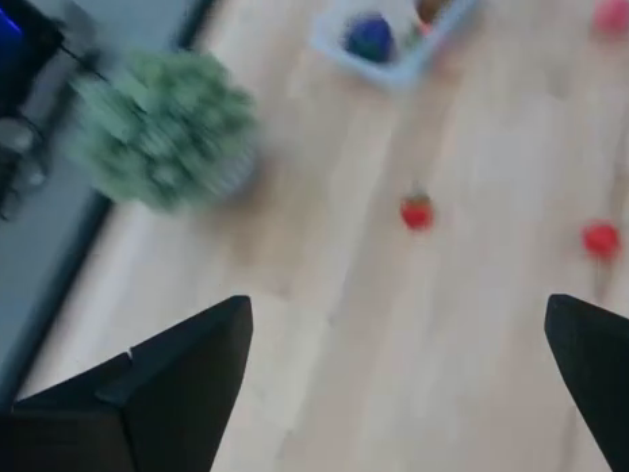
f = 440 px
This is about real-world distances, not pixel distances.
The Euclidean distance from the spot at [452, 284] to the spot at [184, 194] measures 9 in.
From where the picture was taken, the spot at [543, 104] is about 14 in away.
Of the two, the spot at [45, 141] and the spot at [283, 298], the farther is the spot at [45, 141].
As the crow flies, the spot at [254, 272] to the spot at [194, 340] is 13 in.
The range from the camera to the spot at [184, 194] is 15 in.
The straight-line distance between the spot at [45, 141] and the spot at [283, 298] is 87 in.
